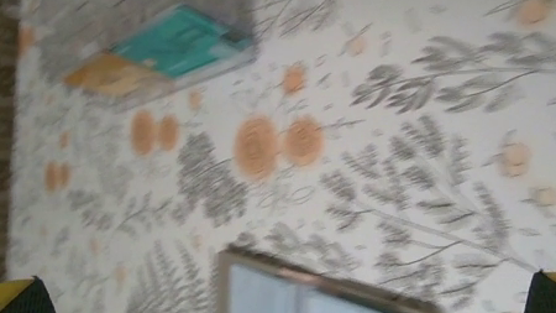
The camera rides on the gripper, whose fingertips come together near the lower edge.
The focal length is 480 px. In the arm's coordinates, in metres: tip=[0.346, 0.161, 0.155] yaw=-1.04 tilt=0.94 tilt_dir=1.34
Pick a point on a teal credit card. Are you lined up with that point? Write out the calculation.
Teal credit card: pixel (187, 41)
Where the gripper would land if it went straight down: (536, 236)
Error right in the image ≈ -0.183 m
Error up in the image ≈ 0.115 m
Image right, in the arm's axes = (cos(yaw), sin(yaw)) = (cos(-1.04), sin(-1.04)) = (0.506, -0.862)
Image up, in the arm's axes = (-sin(yaw), cos(yaw)) = (0.862, 0.506)
Move = error right × image right + error up × image up = -0.183 × (0.506, -0.862) + 0.115 × (0.862, 0.506) = (0.007, 0.216) m
New position = tip + move = (0.346, 0.161) + (0.007, 0.216) = (0.353, 0.377) m
Distance to move = √(0.007² + 0.216²) = 0.216 m
Lined up (within 0.02 m)? 0.216 ≥ 0.02, so no
